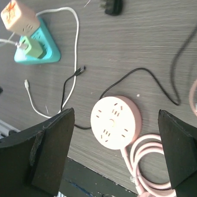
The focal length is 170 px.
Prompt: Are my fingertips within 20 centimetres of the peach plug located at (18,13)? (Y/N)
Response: N

